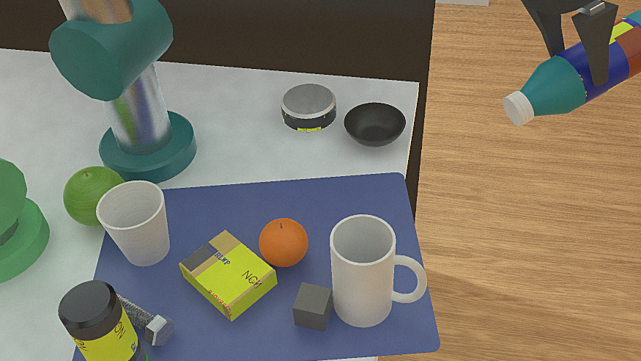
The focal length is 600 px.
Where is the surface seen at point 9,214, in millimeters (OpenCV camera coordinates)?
(-372, 41, 721)

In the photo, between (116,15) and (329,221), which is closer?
(116,15)

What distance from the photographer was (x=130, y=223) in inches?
30.33

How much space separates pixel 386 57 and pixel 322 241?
51.2 cm

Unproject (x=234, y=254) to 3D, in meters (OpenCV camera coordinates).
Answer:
(-0.103, 0.089, 0.728)

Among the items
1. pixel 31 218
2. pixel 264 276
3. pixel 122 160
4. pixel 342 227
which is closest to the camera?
pixel 342 227

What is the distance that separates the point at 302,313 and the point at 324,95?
15.14 inches

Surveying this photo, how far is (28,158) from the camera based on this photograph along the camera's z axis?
91.3 centimetres

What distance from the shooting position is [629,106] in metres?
2.032

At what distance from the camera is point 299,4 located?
111.3cm

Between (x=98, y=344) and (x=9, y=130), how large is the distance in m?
0.541

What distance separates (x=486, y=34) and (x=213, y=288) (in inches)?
78.39

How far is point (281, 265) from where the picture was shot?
72.1 cm

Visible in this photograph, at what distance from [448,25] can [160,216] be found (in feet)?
6.522

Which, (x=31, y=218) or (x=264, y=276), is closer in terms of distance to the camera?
(x=264, y=276)

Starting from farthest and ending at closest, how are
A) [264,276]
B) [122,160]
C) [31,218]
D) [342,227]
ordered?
[122,160] > [31,218] > [264,276] > [342,227]

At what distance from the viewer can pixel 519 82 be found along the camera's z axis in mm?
2154

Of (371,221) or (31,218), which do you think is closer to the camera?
(371,221)

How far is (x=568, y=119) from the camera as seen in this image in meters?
1.997

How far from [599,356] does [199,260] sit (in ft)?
3.573

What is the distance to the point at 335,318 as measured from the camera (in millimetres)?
690

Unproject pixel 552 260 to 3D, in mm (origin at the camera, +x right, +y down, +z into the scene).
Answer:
(616, 211, 1601)

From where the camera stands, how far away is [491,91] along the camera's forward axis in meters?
2.126
